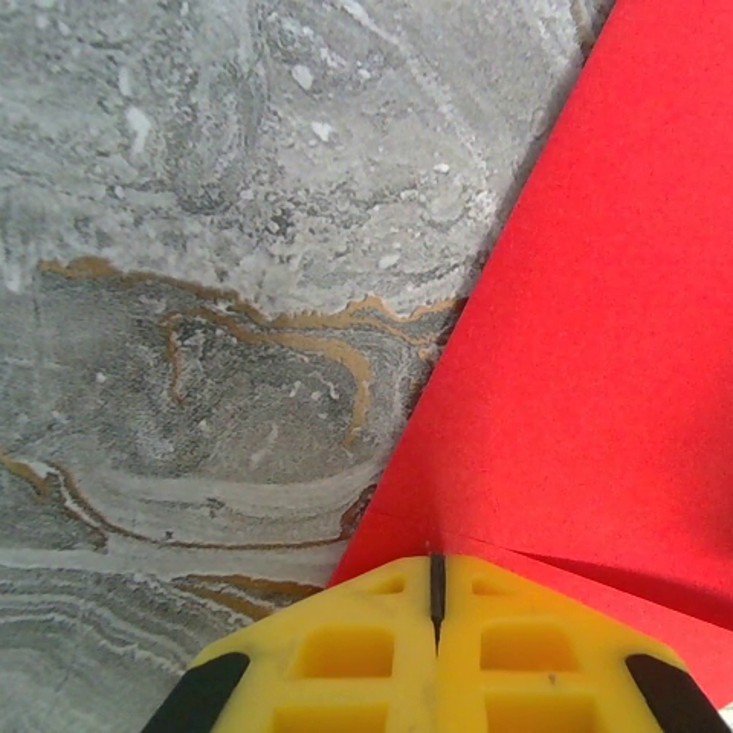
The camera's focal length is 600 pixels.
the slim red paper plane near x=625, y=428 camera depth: 10.4 cm.
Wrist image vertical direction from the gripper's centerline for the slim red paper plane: Up.
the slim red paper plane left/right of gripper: Right.
